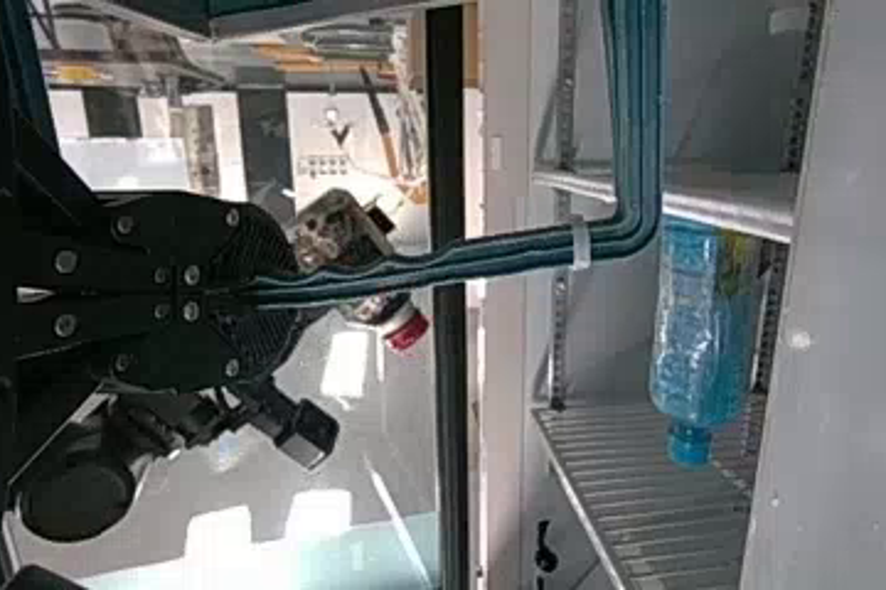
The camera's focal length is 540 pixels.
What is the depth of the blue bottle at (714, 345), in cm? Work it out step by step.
Real size ~ 6.8 cm
Endpoints: (656, 340), (754, 349)
Size in pixels = sqrt((754 - 656)**2 + (349 - 340)**2) = 98 px
Depth = focal length * real size / size in pixels = 540 * 6.8 / 98 = 37.5 cm
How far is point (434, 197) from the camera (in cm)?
59.1
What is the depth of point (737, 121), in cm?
61.1
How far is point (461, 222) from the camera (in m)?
0.60
